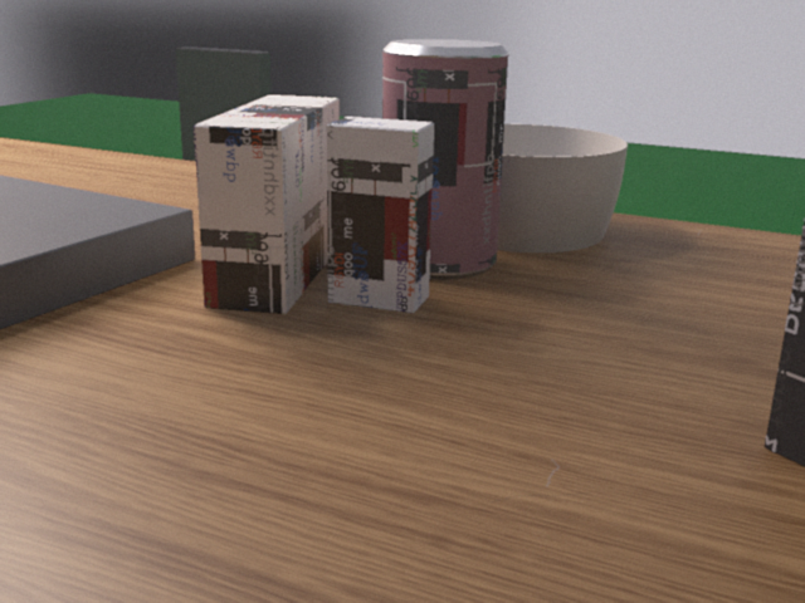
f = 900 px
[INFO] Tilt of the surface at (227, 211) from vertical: 0°
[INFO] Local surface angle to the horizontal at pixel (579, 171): 88°
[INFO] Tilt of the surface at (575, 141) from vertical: 2°
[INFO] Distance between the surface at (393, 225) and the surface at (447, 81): 8.2 cm
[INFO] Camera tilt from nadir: 70°
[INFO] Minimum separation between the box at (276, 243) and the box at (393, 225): 1.6 cm
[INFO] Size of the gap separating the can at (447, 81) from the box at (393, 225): 2.5 cm
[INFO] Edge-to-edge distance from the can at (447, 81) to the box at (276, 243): 2.9 cm
